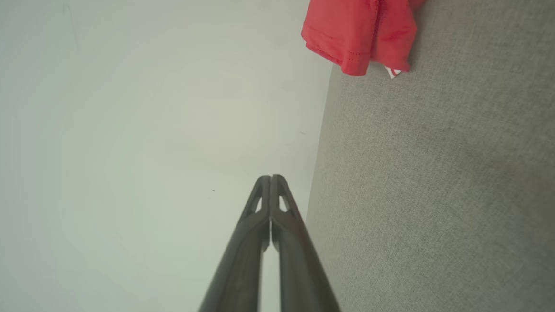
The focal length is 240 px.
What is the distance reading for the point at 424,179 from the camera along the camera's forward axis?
176mm

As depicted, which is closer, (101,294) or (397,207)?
(397,207)

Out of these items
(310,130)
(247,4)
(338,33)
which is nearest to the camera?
(338,33)

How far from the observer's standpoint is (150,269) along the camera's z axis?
771 mm

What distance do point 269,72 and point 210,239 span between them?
1.761 ft

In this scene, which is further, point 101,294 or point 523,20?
point 101,294

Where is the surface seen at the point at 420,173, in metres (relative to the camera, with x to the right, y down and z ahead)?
(0.113, 0.013, 0.181)

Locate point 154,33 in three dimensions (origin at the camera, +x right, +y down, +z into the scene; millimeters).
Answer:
(-269, -269, 527)

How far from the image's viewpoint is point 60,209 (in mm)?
679

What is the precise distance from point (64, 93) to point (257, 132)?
0.475m

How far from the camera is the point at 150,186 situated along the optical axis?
659 mm

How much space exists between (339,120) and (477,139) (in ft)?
0.767

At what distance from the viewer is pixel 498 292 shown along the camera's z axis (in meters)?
0.116

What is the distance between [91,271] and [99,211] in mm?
291

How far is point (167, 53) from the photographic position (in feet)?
1.777

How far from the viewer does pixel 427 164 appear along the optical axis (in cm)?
17.4

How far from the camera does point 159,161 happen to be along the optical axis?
633 mm

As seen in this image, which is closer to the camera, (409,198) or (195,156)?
(409,198)

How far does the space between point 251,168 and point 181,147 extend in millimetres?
192

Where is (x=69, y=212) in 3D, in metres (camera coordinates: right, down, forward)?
(-0.636, 0.171, 0.683)

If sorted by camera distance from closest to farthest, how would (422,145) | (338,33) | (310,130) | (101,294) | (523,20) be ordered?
(523,20) < (422,145) < (338,33) < (310,130) < (101,294)

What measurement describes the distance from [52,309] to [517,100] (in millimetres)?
1336

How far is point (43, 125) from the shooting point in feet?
1.924
